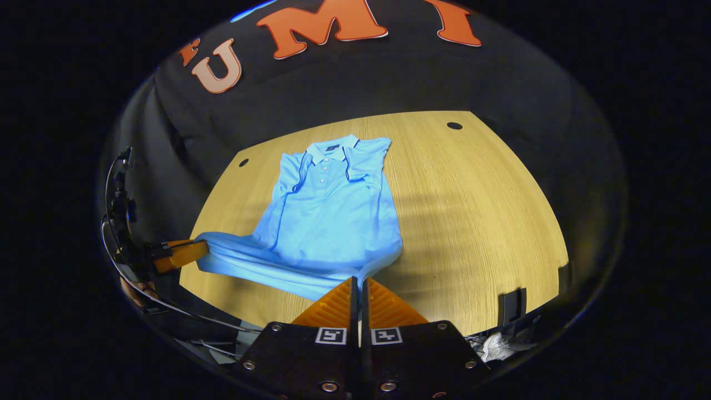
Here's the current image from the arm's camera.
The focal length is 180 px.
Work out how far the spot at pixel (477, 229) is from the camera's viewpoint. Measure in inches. Its depth is about 10.4 inches.
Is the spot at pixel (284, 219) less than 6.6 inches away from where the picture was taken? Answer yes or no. no
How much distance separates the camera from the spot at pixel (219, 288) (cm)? Around 29.0 centimetres.
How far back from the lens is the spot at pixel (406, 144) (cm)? It's 45.0 centimetres away.
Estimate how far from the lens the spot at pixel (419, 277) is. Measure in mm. It's about 244 millimetres away.
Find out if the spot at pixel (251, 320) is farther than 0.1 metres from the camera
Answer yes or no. yes
